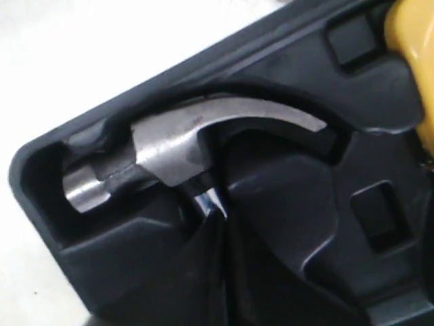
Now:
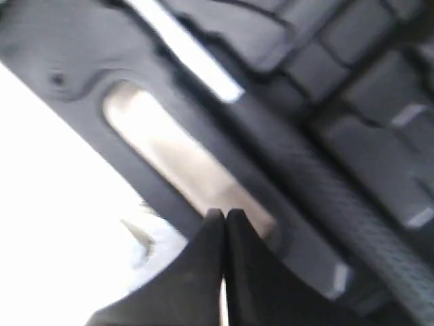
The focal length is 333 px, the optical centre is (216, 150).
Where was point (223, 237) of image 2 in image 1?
on the gripper
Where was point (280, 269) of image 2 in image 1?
on the gripper
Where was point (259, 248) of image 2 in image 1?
on the gripper
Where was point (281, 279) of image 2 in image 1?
on the gripper
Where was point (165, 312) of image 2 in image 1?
on the gripper
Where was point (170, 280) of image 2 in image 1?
on the gripper
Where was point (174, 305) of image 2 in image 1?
on the gripper
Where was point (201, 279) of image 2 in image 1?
on the gripper
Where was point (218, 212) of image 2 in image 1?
on the gripper
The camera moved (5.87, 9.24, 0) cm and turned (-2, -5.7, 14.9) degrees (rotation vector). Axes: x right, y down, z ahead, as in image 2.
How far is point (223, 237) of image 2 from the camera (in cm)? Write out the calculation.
Match in image 1: it moves with the camera, so can't triangulate
Depth ≈ 9.5 cm
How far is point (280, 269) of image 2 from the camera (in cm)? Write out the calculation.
Match in image 1: it moves with the camera, so can't triangulate
Depth ≈ 7.8 cm
